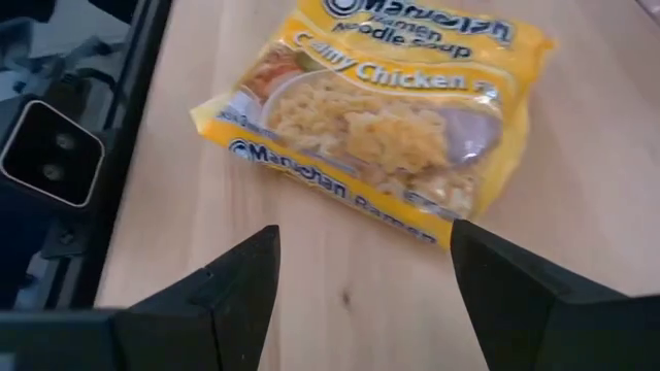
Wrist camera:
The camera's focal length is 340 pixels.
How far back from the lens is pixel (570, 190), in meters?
0.146
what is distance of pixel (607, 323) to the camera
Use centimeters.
5.4
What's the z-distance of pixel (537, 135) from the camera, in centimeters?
16.2
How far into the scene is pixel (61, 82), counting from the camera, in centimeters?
17.8
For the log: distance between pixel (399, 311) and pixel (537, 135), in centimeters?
10.8
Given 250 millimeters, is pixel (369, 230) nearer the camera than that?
Yes
